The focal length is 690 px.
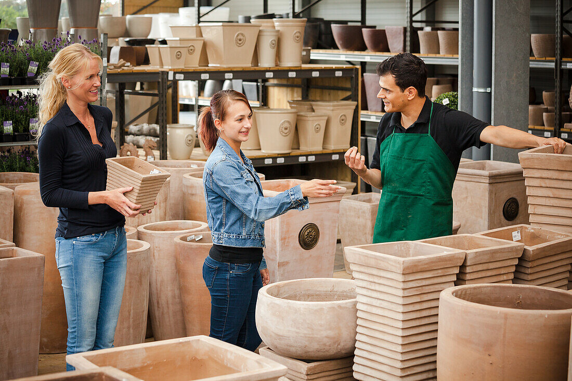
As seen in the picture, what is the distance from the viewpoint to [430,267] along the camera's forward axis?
2.15 metres

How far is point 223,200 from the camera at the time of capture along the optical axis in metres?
2.51

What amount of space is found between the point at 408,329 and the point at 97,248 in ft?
3.71

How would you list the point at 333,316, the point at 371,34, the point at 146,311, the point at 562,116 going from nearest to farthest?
the point at 333,316 < the point at 146,311 < the point at 562,116 < the point at 371,34

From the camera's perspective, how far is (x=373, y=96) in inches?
278

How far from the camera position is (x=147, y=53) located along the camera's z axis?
695cm

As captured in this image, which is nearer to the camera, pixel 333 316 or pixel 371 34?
pixel 333 316

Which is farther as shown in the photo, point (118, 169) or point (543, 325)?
point (118, 169)

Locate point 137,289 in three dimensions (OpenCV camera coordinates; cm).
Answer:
(-74, 49, 342)

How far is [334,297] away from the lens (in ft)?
8.61

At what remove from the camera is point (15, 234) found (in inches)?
144

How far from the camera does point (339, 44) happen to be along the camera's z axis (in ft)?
24.6

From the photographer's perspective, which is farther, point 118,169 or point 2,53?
point 2,53

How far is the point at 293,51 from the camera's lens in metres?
5.74

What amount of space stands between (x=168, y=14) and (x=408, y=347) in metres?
8.04

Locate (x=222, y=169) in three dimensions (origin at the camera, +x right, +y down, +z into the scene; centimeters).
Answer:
(-22, -8, 245)

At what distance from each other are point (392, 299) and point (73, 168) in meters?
1.21

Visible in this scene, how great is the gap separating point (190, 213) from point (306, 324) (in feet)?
7.14

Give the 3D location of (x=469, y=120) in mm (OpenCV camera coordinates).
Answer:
(701, -266, 2635)

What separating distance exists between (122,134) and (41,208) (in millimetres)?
2481

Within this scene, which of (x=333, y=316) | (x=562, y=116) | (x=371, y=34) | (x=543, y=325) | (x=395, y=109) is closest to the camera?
(x=543, y=325)

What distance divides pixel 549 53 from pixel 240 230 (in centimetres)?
455

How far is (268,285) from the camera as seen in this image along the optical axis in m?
2.47
